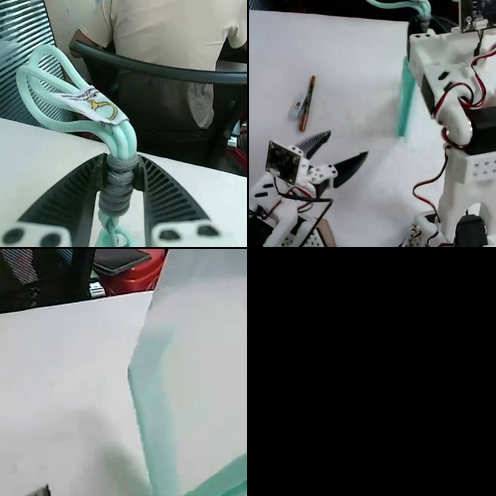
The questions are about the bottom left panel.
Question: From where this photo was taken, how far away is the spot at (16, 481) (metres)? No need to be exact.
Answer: 0.34 m

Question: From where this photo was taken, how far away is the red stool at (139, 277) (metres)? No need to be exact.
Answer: 1.48 m

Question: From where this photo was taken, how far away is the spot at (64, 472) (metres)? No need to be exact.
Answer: 0.35 m

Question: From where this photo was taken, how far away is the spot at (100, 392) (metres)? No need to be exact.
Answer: 0.43 m

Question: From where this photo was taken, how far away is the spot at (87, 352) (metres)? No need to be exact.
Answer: 0.49 m

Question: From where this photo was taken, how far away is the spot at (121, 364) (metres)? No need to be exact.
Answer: 0.47 m

